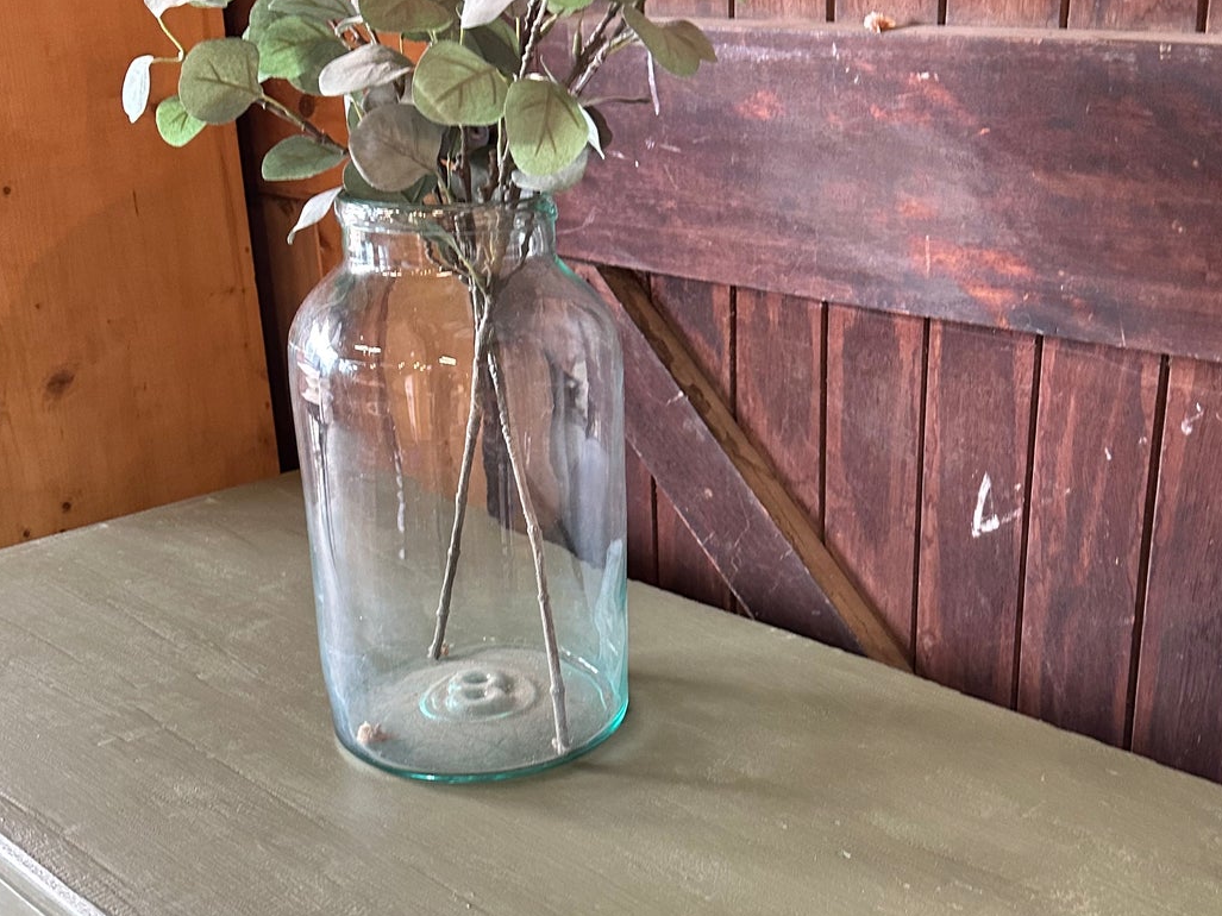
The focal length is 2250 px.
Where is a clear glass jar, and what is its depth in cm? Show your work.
Pixel: (464, 490)
Edge pixels: (442, 209), (487, 773)
Size in the image = √((487 − 442)² + (773 − 209)²) = 566 px
Physical size ≈ 34.8 cm
Depth = focal length × physical size ÷ size in the image = 2250 × 34.8 ÷ 566 = 138.3 cm
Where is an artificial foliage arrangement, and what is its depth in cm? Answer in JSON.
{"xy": [462, 246], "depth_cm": 128.6}
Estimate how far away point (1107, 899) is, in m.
1.207
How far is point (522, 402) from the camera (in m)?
1.356
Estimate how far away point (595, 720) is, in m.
1.395
